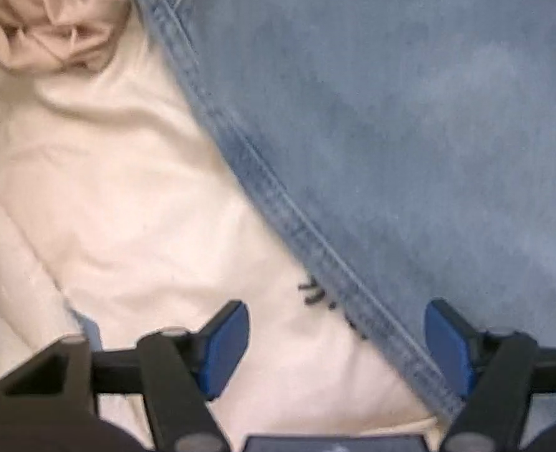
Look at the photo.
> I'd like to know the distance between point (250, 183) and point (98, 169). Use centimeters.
8.9 cm.
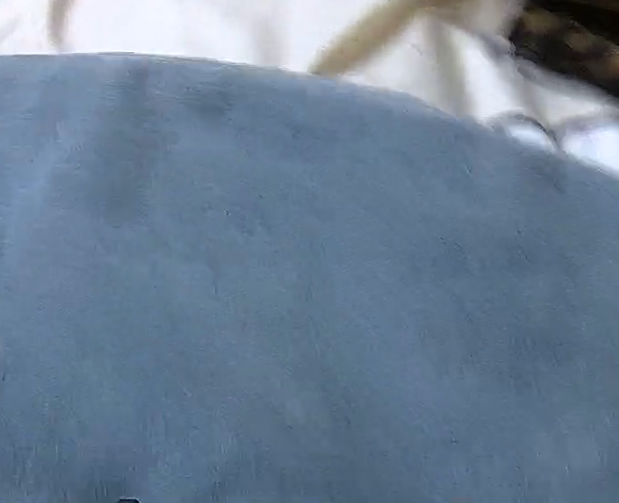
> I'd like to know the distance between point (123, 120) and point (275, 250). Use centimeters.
7.1 cm.
